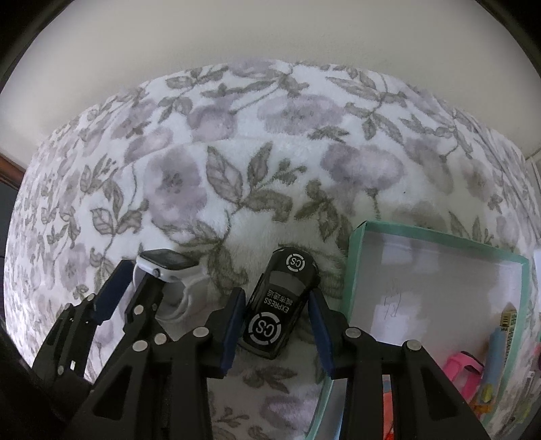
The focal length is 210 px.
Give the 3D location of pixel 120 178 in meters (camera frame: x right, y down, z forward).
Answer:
(-0.152, -0.059, 0.159)

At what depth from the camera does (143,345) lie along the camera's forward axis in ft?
0.210

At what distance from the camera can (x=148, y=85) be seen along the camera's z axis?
0.204 m

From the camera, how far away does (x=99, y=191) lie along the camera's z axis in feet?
0.547

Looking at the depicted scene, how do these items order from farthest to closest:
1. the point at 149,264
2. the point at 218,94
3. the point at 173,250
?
the point at 218,94
the point at 173,250
the point at 149,264

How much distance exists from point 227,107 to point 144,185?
4.34 inches

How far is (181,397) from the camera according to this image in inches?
1.70

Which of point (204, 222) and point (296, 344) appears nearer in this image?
point (296, 344)

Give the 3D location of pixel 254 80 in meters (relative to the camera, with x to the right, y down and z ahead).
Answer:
(-0.022, -0.174, 0.181)

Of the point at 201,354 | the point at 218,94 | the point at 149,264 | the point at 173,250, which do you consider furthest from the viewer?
the point at 218,94

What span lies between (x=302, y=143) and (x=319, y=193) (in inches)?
1.79

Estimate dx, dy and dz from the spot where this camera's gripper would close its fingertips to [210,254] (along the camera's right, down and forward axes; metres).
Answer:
(-0.046, -0.025, 0.015)

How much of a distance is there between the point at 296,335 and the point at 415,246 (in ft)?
0.355

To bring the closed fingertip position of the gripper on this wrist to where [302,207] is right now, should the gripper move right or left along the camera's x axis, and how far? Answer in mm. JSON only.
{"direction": "right", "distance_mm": 19}

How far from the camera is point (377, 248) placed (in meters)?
0.132

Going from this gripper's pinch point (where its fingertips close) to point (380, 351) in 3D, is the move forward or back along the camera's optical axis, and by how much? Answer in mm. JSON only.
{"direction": "back", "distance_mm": 63}

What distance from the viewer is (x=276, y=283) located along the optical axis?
0.383 ft

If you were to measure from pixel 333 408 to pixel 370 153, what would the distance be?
0.202 metres

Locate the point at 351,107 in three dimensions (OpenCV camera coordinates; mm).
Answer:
(76, -128, 164)

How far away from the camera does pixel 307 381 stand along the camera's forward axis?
12.0 cm

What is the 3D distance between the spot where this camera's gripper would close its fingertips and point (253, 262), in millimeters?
27

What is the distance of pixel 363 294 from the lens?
0.127 meters

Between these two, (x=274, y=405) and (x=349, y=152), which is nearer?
(x=274, y=405)

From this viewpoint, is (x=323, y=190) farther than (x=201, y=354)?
Yes

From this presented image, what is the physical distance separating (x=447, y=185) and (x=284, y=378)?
0.215 metres

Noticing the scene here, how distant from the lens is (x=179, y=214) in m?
0.153

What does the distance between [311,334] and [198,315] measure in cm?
8.0
